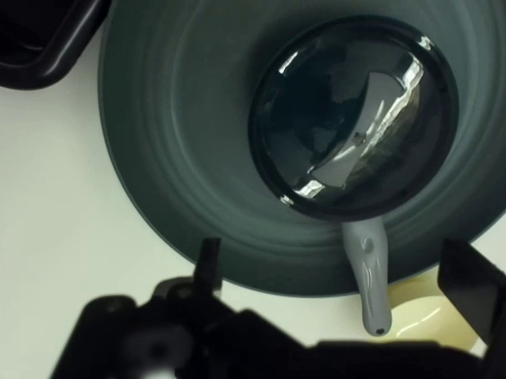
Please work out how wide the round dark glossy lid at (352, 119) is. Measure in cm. 11.0
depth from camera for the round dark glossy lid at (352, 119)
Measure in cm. 20.6
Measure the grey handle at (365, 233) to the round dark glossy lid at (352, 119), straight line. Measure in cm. 7.9
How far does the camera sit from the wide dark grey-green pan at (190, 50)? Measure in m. 0.227
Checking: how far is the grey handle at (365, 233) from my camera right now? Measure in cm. 25.1
